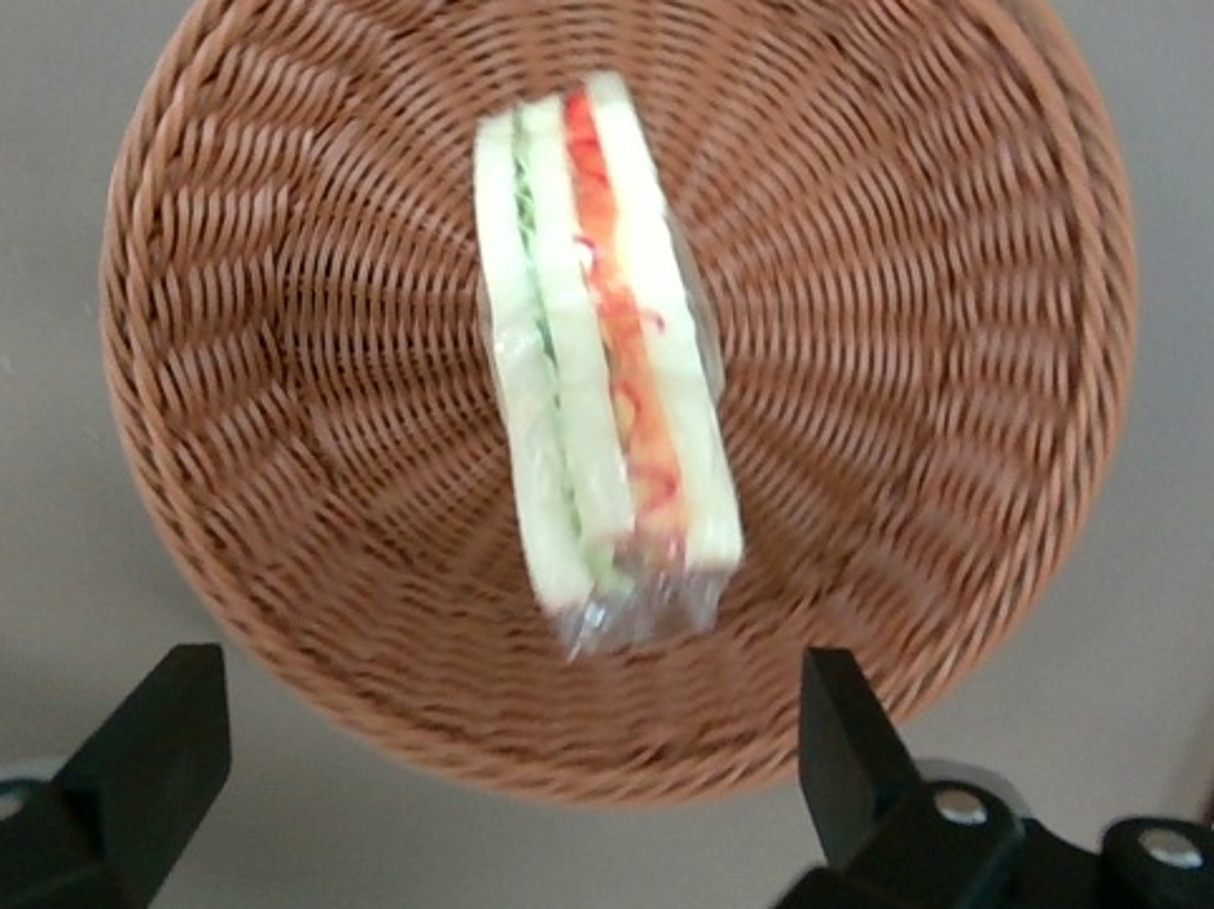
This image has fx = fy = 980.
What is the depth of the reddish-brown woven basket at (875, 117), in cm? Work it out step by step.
Real span ~ 28.7 cm
Edges: (104, 293), (1132, 293)
Span in the image = 1132 - 104 = 1028 px
Distance from the camera = focal length * real span / span in the image = 980 * 28.7 / 1028 = 27.4 cm
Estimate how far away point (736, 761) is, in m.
0.299
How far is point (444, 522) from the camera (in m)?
0.330
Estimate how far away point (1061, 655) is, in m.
0.350
